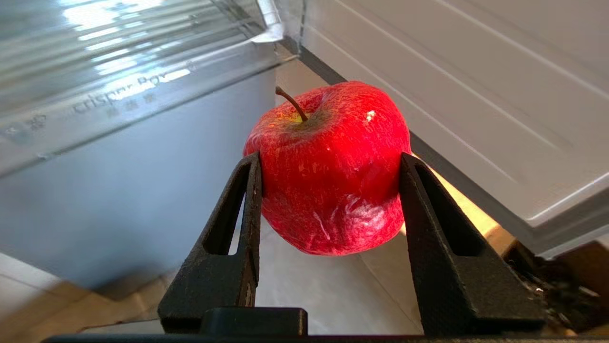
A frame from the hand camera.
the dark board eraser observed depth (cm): not in this picture
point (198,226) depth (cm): 91.5
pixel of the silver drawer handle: not in the image
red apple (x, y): (333,191)
